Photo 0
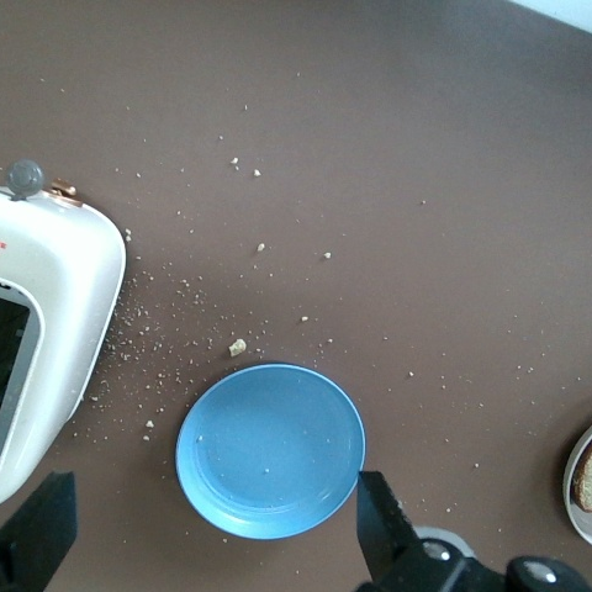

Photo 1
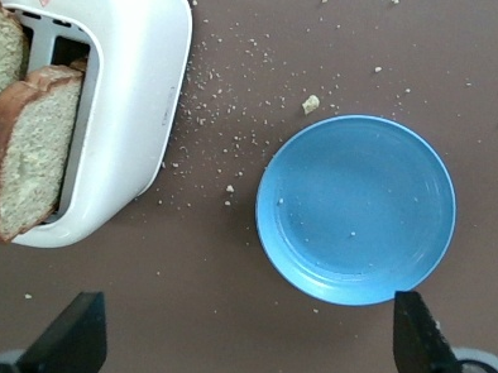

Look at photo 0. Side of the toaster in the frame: left.
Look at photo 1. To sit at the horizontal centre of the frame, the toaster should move right.
